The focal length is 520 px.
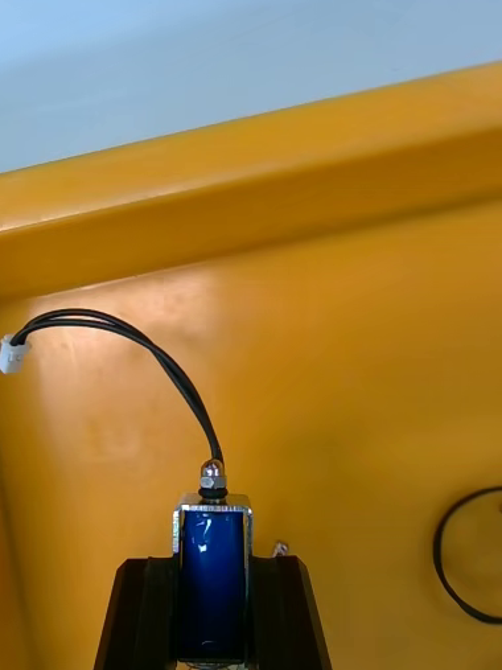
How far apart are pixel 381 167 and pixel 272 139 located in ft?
0.096

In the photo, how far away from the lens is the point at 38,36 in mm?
190

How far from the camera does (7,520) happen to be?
18.2 centimetres

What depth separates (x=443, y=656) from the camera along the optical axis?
18.1 centimetres

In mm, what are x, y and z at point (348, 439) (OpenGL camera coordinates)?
(33, -36, -182)

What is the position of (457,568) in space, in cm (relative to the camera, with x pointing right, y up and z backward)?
(7.0, -7.9, -18.1)

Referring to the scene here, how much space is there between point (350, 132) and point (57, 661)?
197mm

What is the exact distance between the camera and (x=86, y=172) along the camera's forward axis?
0.389 feet

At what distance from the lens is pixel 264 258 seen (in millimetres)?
184

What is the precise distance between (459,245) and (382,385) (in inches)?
2.17

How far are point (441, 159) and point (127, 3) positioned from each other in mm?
137

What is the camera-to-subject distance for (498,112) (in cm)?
11.9

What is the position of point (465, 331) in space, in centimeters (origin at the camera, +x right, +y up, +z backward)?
(7.3, 0.1, -18.3)

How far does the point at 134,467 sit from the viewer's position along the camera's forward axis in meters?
0.182

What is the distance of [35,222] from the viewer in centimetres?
11.9

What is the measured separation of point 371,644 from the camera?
0.181 m

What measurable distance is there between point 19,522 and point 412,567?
139 millimetres

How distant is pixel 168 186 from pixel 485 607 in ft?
0.563
